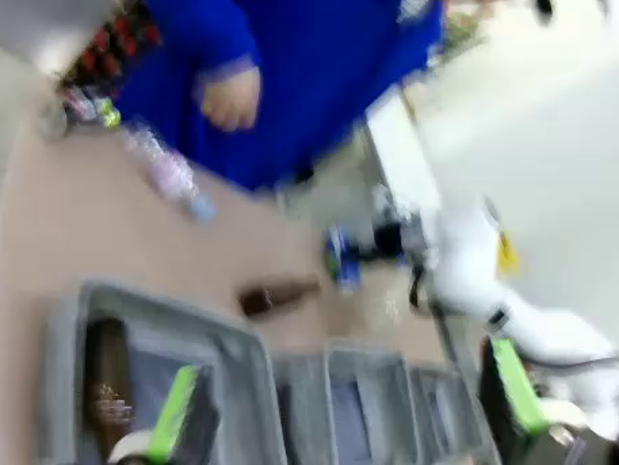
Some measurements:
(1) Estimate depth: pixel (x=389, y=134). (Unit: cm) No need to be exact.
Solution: 194 cm
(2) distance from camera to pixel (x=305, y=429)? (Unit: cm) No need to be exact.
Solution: 62 cm
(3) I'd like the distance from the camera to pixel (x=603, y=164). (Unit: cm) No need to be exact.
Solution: 241 cm
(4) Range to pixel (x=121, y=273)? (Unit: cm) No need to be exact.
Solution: 59 cm
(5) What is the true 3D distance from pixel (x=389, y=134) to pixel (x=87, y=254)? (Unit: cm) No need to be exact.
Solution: 157 cm
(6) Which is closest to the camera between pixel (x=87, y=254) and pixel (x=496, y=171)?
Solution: pixel (x=87, y=254)
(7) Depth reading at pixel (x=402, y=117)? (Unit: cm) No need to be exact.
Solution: 230 cm
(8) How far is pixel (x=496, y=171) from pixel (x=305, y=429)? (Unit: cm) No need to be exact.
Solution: 213 cm
